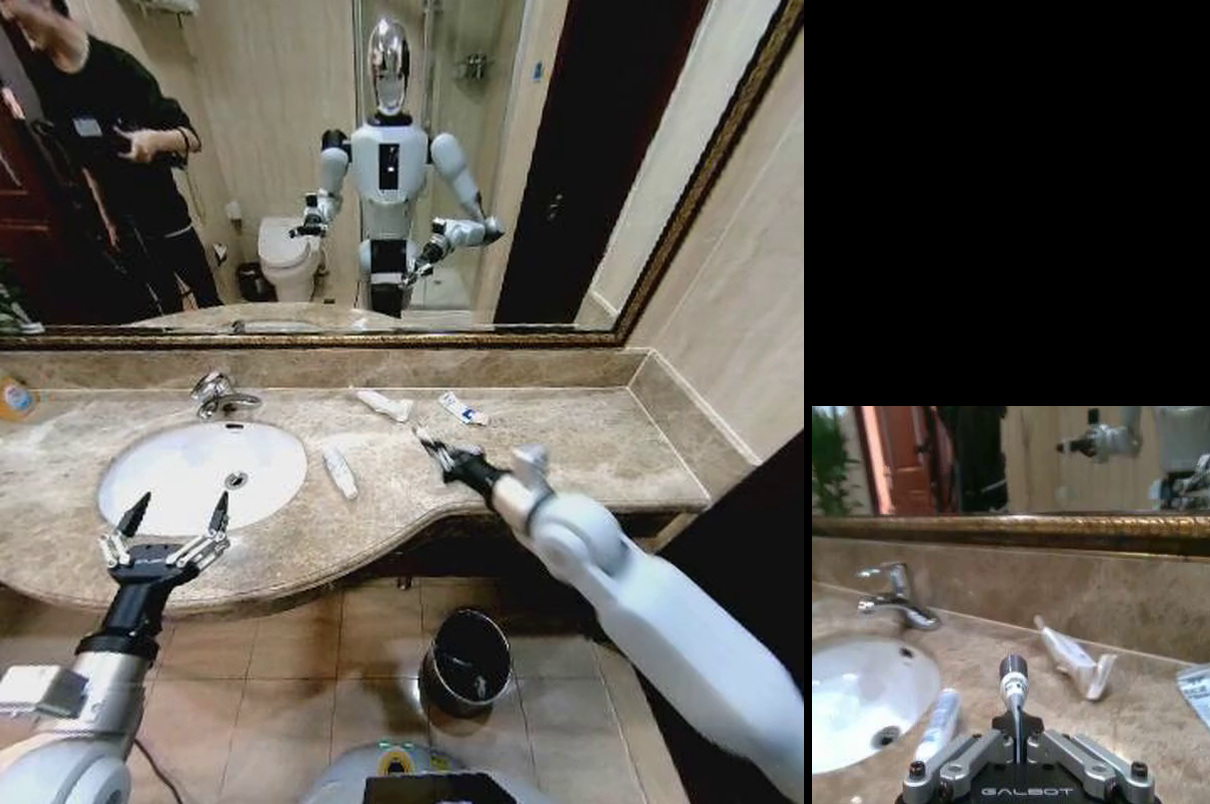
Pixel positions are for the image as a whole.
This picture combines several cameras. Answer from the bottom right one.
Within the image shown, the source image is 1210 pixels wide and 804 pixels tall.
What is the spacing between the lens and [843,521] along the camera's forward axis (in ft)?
3.085

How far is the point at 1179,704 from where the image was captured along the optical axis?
1.518ft

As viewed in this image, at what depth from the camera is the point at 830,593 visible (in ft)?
3.367

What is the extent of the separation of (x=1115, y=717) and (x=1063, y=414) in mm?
2923

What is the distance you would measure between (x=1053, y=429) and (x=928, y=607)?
2.497 metres

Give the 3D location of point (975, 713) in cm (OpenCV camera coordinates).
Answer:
(-5.4, 12.3, 49.9)

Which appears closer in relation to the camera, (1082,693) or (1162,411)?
(1082,693)

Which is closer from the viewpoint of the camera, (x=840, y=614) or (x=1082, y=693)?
(x=1082, y=693)

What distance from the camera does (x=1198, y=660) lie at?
0.523 m

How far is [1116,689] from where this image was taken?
50.3cm

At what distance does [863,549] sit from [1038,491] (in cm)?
209.6

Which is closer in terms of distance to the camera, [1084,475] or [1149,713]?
[1149,713]

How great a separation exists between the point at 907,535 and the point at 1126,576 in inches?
20.90

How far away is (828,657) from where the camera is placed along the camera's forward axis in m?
0.718

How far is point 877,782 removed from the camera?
0.409m

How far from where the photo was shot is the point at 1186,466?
120.9 cm

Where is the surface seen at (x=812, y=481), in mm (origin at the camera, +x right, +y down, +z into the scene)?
(-760, -353, 1244)
